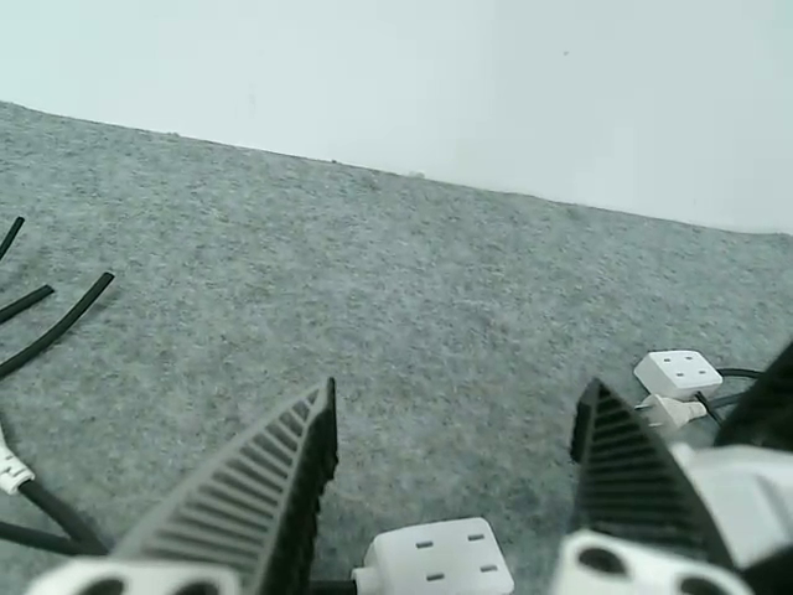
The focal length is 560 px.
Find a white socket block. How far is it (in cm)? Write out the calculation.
Position in the image: (430, 559)
Edges: (366, 555), (502, 555)
Apparent size = 502 - 366 = 136 px
Physical size ≈ 5.0 cm
Depth = focal length * physical size / apparent size = 560 * 5.0 / 136 = 20.6 cm
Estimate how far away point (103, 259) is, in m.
0.296
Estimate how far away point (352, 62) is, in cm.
41.3
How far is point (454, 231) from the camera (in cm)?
42.8
